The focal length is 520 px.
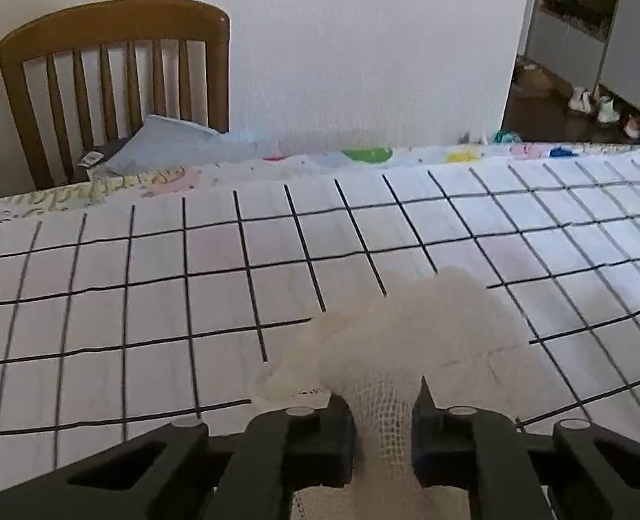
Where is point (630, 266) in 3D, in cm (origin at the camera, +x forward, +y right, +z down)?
(32.6, 22.3, 0.4)

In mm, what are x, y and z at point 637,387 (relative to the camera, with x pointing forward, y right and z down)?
(247, 179, 73)

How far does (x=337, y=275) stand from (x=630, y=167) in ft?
1.091

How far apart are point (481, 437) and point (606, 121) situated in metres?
2.647

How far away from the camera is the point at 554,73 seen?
100.40 inches

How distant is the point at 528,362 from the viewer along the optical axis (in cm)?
26.3

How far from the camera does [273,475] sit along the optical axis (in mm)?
75

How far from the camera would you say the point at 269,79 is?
104.4 cm

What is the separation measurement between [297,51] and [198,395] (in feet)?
3.020

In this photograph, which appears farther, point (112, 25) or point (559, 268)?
point (112, 25)

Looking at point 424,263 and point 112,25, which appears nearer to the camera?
point 424,263

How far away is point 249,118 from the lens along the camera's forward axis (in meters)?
1.086

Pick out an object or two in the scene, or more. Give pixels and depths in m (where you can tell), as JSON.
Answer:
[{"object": "chair", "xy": [116, 80], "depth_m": 0.892}, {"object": "table", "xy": [40, 287], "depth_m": 0.298}, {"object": "gauze cloth", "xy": [419, 335]}]

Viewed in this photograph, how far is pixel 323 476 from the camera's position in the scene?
88mm

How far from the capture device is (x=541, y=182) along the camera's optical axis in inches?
15.87

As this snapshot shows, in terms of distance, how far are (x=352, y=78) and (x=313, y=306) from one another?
0.911 m

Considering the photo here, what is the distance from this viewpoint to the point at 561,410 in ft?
0.783

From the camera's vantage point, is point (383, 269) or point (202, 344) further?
point (383, 269)
